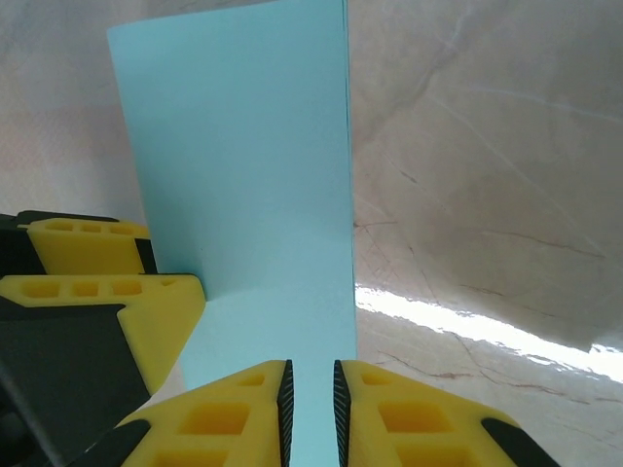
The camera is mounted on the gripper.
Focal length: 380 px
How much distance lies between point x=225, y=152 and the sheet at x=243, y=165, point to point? 0.01 m
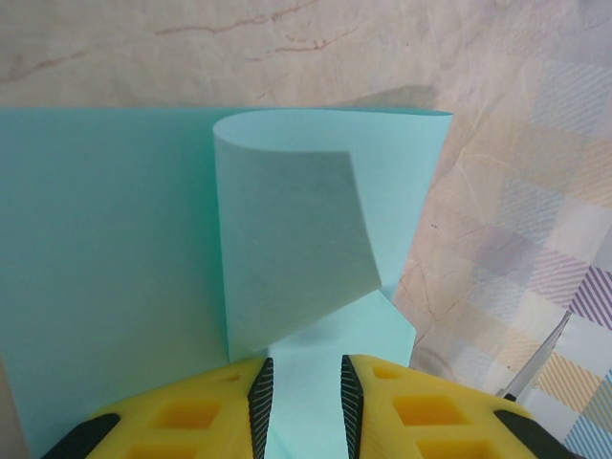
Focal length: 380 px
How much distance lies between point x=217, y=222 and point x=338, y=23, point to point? 0.04 m
